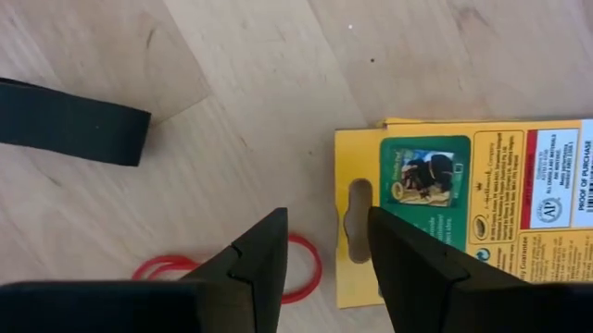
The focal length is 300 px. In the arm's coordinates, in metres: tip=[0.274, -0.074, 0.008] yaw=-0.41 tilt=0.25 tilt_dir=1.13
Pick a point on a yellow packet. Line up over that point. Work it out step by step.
Yellow packet: at (463, 213)
Where the gripper would land: (323, 211)
Gap right in the image ≈ 0.051 m
Gap up in the image ≈ 0.001 m
Image right, in the arm's axes = (cos(yaw), sin(yaw)) = (cos(-0.41), sin(-0.41)) = (0.917, -0.399)
Image up, in the arm's axes = (-sin(yaw), cos(yaw)) = (0.399, 0.917)
Move = gap right × image right + gap up × image up = 0.051 × (0.917, -0.399) + 0.001 × (0.399, 0.917) = (0.047, -0.019) m
Target = tip + move = (0.274, -0.074) + (0.047, -0.019) = (0.321, -0.093) m
Length of the move = √(0.047² + (-0.019)²) = 0.051 m
Lined up before moving (within 0.02 m)? 0.051 ≥ 0.02, so no
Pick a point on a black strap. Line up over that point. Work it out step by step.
Black strap: at (69, 120)
Where the gripper would land: (323, 211)
Gap right in the image ≈ -0.087 m
Gap up in the image ≈ 0.035 m
Image right, in the arm's axes = (cos(yaw), sin(yaw)) = (cos(-0.41), sin(-0.41)) = (0.917, -0.399)
Image up, in the arm's axes = (-sin(yaw), cos(yaw)) = (0.399, 0.917)
Move = gap right × image right + gap up × image up = -0.087 × (0.917, -0.399) + 0.035 × (0.399, 0.917) = (-0.066, 0.067) m
Target = tip + move = (0.274, -0.074) + (-0.066, 0.067) = (0.208, -0.007) m
Length of the move = √((-0.066)² + 0.067²) = 0.094 m
Lined up before moving (within 0.02 m)? 0.094 ≥ 0.02, so no
